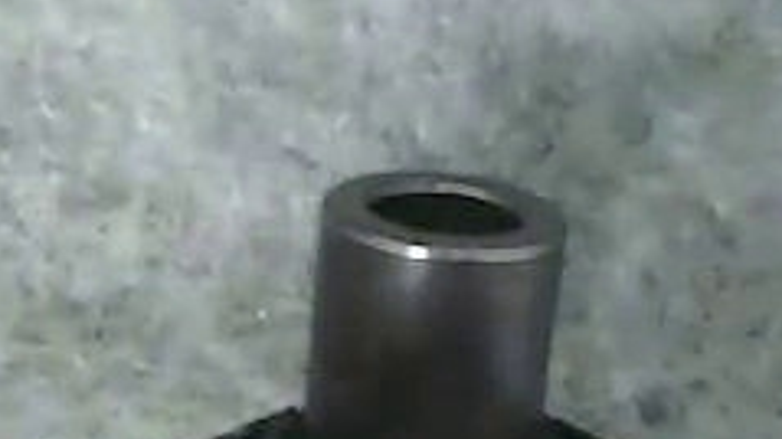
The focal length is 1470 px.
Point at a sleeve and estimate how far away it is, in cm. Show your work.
Position in the image: (430, 404)
Endpoints: (302, 412), (543, 432)
Size in pixels = √((543 − 302)² + (432 − 412)²) = 242 px
True size ≈ 2.0 cm
Depth = focal length × true size ÷ size in pixels = 1470 × 2.0 ÷ 242 = 12.1 cm
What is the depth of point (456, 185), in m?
0.123
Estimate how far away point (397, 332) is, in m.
0.111
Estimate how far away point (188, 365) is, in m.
0.135
